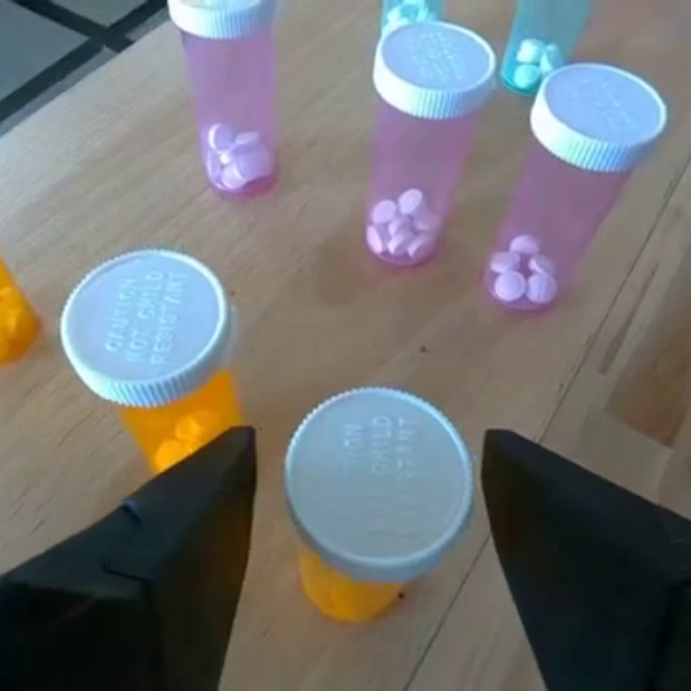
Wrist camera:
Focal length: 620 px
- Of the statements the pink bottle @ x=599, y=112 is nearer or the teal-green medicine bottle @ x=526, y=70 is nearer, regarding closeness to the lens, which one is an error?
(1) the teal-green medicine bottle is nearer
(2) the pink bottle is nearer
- 1
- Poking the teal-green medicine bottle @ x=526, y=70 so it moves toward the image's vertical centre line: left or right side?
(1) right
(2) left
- 1
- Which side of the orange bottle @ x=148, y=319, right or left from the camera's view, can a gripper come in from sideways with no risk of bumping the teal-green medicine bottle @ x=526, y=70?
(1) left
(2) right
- 1
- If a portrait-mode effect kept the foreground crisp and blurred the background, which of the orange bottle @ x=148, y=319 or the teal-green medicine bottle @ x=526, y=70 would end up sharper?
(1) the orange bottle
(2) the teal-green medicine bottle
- 1
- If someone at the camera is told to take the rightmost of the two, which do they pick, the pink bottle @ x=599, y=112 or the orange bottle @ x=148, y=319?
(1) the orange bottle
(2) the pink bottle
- 2
